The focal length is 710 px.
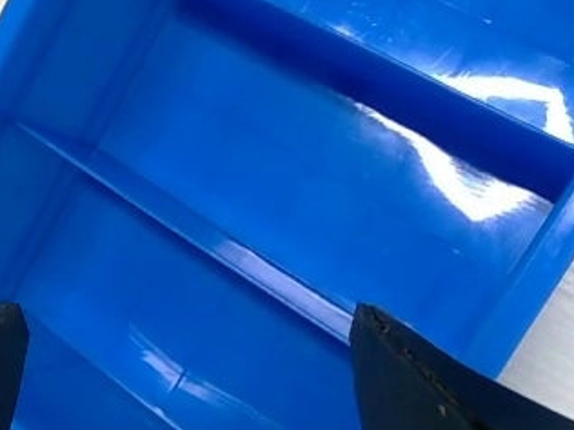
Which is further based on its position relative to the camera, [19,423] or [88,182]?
[88,182]

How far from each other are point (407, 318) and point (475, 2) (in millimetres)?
122

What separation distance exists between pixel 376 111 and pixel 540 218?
72mm

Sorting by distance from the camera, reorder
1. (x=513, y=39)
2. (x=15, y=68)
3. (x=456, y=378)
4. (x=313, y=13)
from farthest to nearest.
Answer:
(x=313, y=13), (x=513, y=39), (x=15, y=68), (x=456, y=378)

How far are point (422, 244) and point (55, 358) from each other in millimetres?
160

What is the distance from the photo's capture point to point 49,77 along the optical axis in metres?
0.26

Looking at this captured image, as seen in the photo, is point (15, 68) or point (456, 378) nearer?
point (456, 378)

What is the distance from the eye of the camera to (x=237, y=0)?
0.26m

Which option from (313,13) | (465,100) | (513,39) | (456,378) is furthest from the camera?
(313,13)

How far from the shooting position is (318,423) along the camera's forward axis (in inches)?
10.85

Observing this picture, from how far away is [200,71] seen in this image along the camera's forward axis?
0.30m

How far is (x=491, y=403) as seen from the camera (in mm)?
95

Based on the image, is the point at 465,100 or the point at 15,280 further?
the point at 15,280

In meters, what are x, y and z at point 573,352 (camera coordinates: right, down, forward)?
(0.100, 0.049, 0.259)

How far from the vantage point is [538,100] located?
0.27m

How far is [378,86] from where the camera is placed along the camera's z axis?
0.26 m

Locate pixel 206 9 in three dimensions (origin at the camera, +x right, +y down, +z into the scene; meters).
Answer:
(-0.035, -0.087, 0.305)

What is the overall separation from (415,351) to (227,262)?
13.0 centimetres

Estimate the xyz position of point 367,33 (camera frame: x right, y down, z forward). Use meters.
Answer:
(0.031, -0.071, 0.288)

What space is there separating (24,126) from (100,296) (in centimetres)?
8.5

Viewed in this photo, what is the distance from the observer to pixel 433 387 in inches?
3.94

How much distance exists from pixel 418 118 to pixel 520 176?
42mm

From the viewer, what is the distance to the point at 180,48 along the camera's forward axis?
0.31 m
